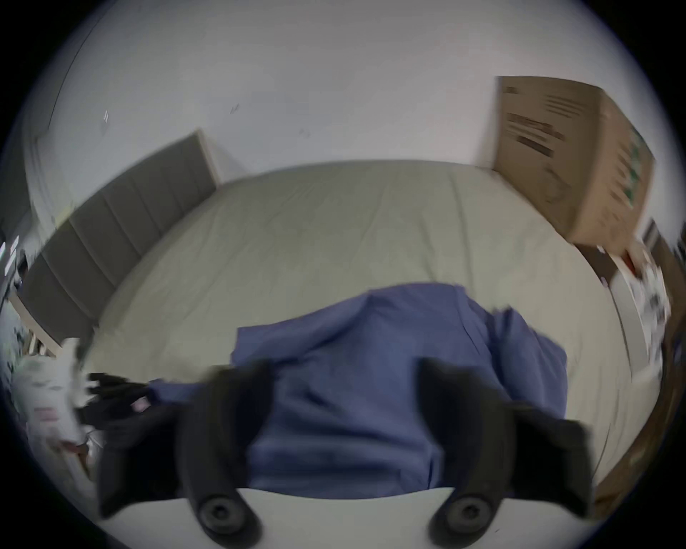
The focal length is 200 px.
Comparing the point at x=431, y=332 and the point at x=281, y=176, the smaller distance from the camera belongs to the point at x=431, y=332.
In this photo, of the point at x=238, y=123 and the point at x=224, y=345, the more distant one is the point at x=238, y=123.
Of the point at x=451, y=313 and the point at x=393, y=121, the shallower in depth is the point at x=451, y=313.
